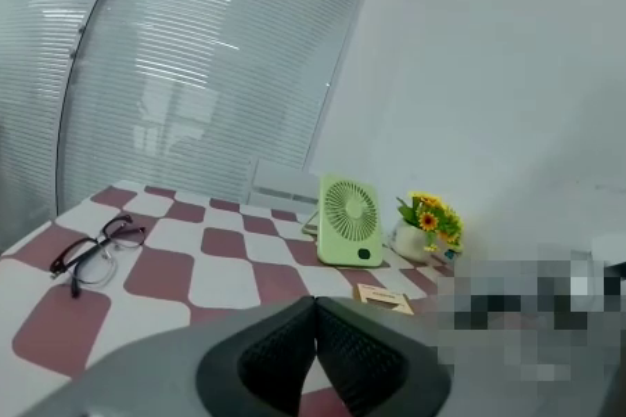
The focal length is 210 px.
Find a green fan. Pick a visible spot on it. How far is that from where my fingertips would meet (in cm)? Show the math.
Where the fingertips would meet: at (328, 293), depth ≈ 11.0 cm
Green fan: at (348, 218), depth ≈ 35.5 cm
Ahead = object depth − fingertip depth = 35.5 − 11.0 = 24.5 cm
Right of the fingertips ≈ 5.0 cm
Down from the fingertips ≈ -1.7 cm
Straight-line distance = √(ahead² + right² + down²) = √(24.5² + 5.0² + (-1.7)²) = 25.1 cm
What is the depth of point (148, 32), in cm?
53.7
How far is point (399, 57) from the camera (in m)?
0.845
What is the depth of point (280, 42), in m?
0.714
